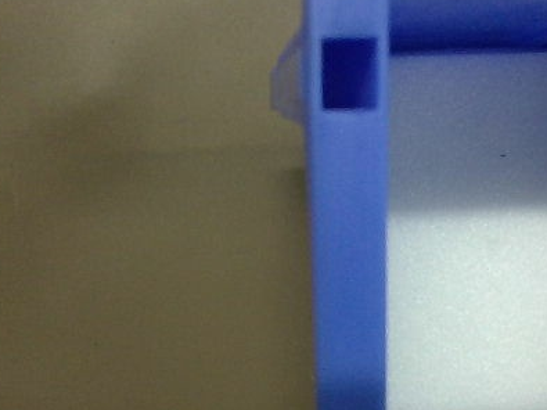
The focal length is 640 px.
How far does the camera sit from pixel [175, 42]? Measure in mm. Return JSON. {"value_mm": 298}
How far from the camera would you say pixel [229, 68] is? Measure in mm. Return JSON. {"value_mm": 298}
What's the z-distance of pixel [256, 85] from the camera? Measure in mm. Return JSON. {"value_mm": 298}
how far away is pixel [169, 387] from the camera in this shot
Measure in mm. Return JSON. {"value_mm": 317}
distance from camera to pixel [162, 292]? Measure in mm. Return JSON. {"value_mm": 311}
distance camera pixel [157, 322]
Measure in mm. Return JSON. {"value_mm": 313}
